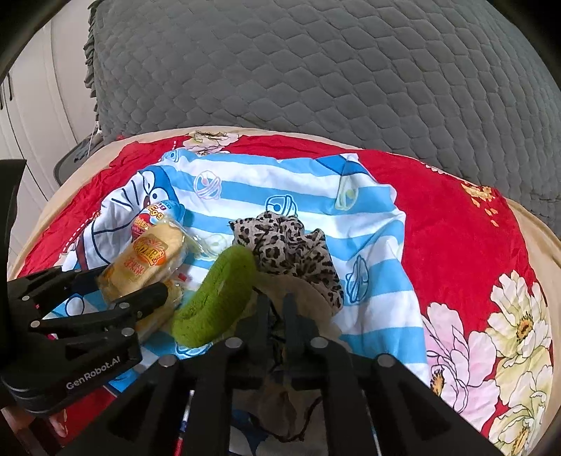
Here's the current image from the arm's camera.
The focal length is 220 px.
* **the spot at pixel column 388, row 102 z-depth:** 31cm
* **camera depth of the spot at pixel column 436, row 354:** 12cm
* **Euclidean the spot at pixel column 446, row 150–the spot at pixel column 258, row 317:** 50cm
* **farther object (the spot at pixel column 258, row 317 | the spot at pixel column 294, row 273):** the spot at pixel column 294, row 273
